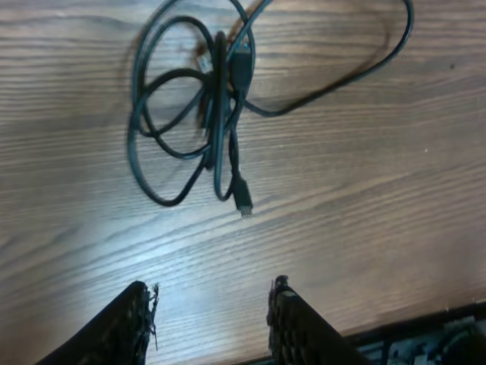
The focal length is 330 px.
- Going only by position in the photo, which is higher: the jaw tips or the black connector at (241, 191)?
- the black connector at (241, 191)
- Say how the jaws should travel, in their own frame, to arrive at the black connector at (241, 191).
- right: 2.4 cm, down: 6.5 cm, forward: 19.3 cm
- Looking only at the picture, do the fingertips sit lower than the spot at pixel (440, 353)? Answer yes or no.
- no
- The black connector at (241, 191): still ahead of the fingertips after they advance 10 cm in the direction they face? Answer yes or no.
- yes
